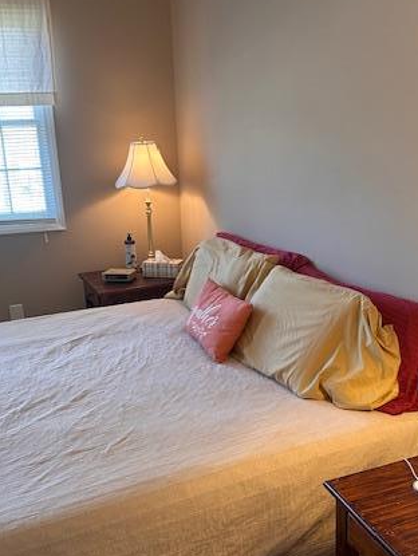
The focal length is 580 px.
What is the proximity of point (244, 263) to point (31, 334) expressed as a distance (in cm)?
108

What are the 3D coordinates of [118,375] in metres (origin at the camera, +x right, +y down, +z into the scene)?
(-0.36, 0.39, 2.29)

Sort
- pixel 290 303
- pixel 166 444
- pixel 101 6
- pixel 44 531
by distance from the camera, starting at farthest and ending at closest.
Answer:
pixel 101 6
pixel 290 303
pixel 166 444
pixel 44 531

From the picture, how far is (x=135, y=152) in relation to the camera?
3.66 meters

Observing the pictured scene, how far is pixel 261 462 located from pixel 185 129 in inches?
107

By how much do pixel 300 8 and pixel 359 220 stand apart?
3.12ft

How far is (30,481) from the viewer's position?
1.59 m

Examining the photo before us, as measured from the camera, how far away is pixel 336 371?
2.00 metres

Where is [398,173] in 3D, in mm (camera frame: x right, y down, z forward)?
(665, -363, 2073)

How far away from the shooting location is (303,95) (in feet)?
8.46

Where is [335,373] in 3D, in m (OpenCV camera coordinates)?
(0.44, 0.33, 2.00)

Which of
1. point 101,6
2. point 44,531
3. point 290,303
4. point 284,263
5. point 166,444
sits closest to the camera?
point 44,531

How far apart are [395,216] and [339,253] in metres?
0.38

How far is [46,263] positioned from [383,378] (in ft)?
8.52

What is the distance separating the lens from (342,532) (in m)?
1.50

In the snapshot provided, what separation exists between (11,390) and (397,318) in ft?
4.73

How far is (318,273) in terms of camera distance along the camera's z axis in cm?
253

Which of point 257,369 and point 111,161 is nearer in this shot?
point 257,369

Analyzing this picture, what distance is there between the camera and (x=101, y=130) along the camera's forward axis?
12.6 feet

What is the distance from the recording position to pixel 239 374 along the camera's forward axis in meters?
2.25

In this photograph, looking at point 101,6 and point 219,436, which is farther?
point 101,6

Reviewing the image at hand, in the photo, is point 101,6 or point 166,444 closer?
point 166,444

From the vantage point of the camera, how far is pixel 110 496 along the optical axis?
4.99 feet
